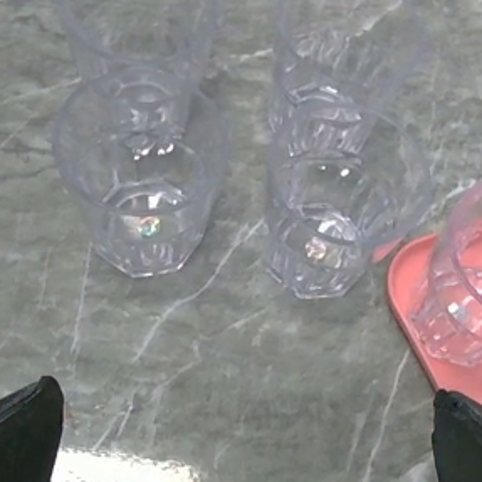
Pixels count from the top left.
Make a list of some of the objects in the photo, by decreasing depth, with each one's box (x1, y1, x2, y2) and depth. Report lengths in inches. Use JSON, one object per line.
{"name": "clear plastic cup", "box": [265, 101, 433, 299], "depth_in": 16.4}
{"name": "clear plastic cup", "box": [52, 72, 230, 277], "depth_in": 15.3}

